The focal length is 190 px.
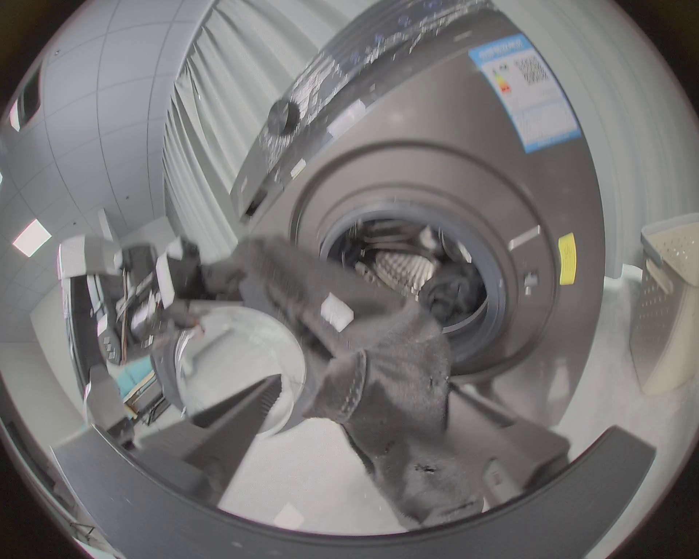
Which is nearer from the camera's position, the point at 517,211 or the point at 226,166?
the point at 517,211

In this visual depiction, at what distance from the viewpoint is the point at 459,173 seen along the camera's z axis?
0.532 feet

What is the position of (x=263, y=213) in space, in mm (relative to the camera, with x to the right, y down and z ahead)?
(-183, -138, 363)

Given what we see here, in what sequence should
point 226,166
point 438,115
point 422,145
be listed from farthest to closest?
point 226,166 → point 422,145 → point 438,115

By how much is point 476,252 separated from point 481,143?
0.385 ft

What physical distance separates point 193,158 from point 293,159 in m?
1.517

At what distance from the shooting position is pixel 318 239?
1.093 feet

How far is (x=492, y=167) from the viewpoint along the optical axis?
139 millimetres

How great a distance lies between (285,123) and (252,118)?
3.030 ft

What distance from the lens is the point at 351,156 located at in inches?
8.29

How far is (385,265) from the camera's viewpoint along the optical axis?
2.102ft

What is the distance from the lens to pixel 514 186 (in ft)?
0.445

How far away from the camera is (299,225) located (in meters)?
0.336

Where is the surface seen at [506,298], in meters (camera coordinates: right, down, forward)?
(0.200, 0.026, 0.199)

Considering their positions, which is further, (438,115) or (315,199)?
(315,199)

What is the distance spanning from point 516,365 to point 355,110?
1.401 feet

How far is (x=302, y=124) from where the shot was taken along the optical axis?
0.207 metres

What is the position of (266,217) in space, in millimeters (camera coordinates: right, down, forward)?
(-175, -129, 364)

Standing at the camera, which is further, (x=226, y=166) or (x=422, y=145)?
(x=226, y=166)

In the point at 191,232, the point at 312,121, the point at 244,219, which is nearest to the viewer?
the point at 312,121

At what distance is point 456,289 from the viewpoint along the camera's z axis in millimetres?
366

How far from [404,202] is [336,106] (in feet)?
0.473

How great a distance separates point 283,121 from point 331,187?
0.121 metres
